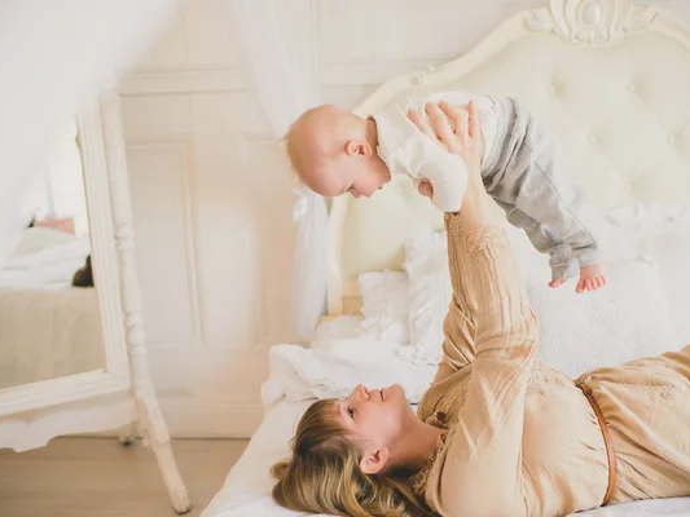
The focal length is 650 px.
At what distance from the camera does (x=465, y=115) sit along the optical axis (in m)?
1.16

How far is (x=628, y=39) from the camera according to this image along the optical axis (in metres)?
2.21

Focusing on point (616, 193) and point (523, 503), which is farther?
point (616, 193)

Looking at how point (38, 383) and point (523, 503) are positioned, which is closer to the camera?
point (523, 503)

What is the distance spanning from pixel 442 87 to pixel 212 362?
1480mm

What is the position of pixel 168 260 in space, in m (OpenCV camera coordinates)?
(-0.73, 0.01, 2.71)

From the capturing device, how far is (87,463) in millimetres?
2683

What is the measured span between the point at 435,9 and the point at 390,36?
19 cm

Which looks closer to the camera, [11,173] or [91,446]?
[11,173]

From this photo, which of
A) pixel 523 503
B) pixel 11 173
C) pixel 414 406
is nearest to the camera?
pixel 11 173

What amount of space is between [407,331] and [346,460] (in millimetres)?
817

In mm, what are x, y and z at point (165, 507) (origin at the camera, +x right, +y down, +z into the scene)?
(-652, 903, 2359)

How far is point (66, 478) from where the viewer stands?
257 centimetres

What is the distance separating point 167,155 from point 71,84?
215 cm

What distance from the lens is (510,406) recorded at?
3.66ft

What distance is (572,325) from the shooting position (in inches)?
73.0

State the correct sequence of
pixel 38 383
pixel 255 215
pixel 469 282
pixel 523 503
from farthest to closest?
pixel 255 215 > pixel 38 383 > pixel 469 282 > pixel 523 503

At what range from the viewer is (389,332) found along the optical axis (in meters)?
2.07

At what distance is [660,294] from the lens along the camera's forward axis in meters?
1.89

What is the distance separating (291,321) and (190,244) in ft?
1.73

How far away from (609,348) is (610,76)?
100 centimetres

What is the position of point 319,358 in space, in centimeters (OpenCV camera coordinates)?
(-8, 30, 194)

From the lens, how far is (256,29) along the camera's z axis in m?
1.76
